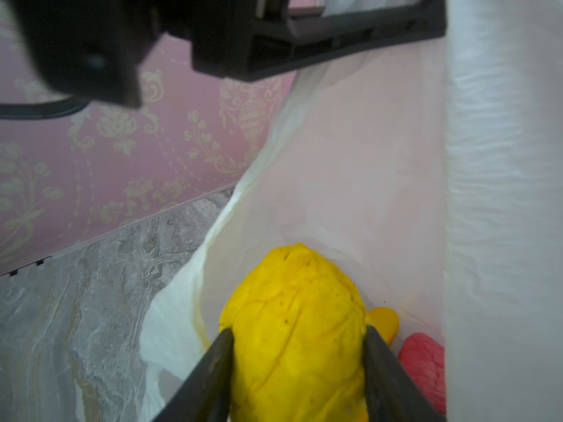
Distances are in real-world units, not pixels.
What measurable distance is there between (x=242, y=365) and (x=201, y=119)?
1.674ft

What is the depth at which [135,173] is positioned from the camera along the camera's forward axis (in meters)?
0.477

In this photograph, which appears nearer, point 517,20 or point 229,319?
point 517,20

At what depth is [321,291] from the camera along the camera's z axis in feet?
0.273

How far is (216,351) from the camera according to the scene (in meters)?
0.084

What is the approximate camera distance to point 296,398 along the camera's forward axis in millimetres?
69

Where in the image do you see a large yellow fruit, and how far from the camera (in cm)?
(298, 285), 8.4 cm

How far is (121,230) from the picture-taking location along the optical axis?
0.441 meters

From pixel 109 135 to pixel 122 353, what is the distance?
32.0 centimetres

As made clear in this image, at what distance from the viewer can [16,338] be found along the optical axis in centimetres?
31.0

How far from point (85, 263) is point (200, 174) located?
0.875 feet

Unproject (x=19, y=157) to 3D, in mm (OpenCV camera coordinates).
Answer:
(-375, -72, 363)

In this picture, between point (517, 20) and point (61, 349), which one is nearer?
point (517, 20)

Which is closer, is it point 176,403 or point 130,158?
point 176,403

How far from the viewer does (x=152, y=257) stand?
404mm

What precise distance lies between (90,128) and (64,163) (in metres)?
0.066

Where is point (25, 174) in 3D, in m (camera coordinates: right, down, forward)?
(-0.380, -0.051, 0.376)

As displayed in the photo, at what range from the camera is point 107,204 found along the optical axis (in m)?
0.473

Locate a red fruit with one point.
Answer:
[424, 369]
